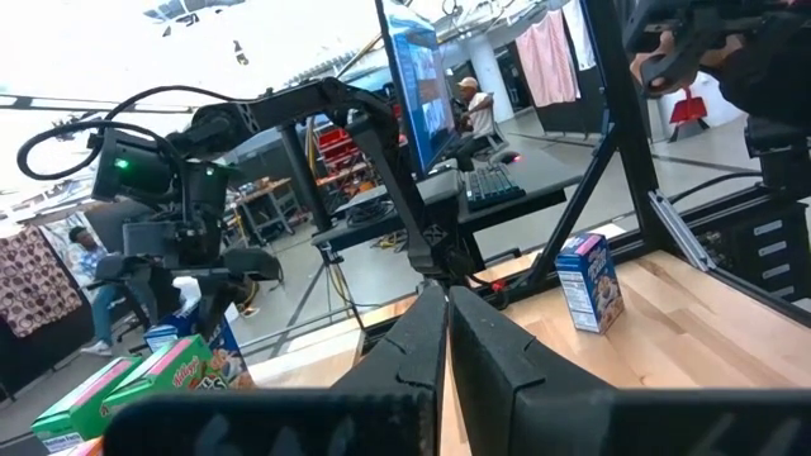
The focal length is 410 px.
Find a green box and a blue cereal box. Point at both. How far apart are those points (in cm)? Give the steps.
Green box: at (71, 423), depth ≈ 29.7 cm
Blue cereal box: at (584, 264), depth ≈ 54.3 cm
Gap in the image plane ≈ 48.9 cm
Depth gap = 54.3 - 29.7 = 24.6 cm
Distance = √(gap in the image plane² + depth gap²) = √(48.9² + 24.6²) = 54.7 cm
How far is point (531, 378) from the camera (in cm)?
6.1
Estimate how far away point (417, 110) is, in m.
1.052
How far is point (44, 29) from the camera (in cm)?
347.2
